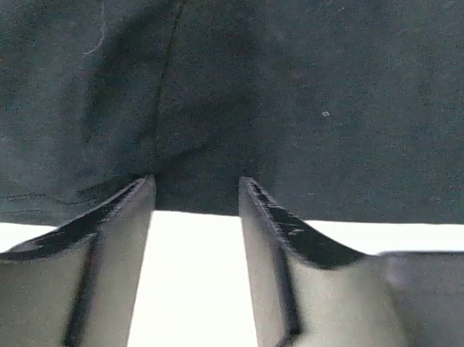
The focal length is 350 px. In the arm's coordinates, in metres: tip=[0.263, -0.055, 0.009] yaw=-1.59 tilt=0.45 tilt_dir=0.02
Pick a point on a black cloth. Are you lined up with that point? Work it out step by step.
Black cloth: pixel (313, 63)
Spot straight below the gripper: (195, 182)
Offset right in the picture: about 0.045 m
Offset up in the picture: about 0.052 m
Picture right, in the arm's axes = (cos(yaw), sin(yaw)) = (cos(-1.59), sin(-1.59)) = (-0.019, -1.000)
Picture up, in the arm's axes = (-sin(yaw), cos(yaw)) = (1.000, -0.019)
Move = offset right * picture right + offset up * picture up = 0.045 * (-0.019, -1.000) + 0.052 * (1.000, -0.019) = (0.051, -0.046) m
Target = tip + move = (0.263, -0.055) + (0.051, -0.046) = (0.314, -0.101) m
Distance to move = sqrt(0.051^2 + (-0.046)^2) = 0.069 m
Lined up (within 0.02 m)? 0.069 >= 0.02, so no
